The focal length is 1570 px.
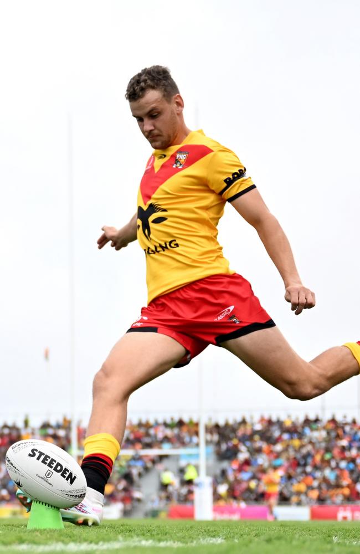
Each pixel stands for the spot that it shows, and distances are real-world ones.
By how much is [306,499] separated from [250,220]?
29.2 m

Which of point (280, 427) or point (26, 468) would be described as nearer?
point (26, 468)

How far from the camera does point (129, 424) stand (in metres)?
42.2

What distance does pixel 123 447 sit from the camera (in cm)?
3937

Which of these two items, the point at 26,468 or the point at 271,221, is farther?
the point at 271,221

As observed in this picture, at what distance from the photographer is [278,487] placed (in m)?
35.8

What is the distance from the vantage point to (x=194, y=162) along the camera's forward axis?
21.9 ft

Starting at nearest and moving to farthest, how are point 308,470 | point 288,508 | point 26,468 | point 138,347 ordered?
point 26,468 < point 138,347 < point 288,508 < point 308,470

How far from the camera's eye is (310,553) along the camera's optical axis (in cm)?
378

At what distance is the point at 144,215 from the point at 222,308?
66 cm

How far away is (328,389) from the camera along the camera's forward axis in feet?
22.8

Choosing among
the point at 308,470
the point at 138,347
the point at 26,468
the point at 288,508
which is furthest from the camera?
the point at 308,470

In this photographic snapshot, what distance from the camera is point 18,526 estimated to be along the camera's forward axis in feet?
20.7

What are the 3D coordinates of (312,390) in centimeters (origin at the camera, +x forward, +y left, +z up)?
(676, -57, -49)

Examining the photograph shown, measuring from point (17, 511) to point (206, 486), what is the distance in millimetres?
8610

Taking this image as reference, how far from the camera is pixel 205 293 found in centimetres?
644

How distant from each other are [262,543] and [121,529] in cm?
157

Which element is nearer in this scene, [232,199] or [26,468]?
[26,468]

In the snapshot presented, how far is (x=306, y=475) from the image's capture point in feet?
120

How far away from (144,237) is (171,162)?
0.35m

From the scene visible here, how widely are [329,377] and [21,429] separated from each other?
36.0 metres

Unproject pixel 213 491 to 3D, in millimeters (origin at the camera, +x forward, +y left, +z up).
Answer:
(36844, -788, -5045)

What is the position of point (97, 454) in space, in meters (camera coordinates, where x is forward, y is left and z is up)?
(5.92, 0.31, -0.67)
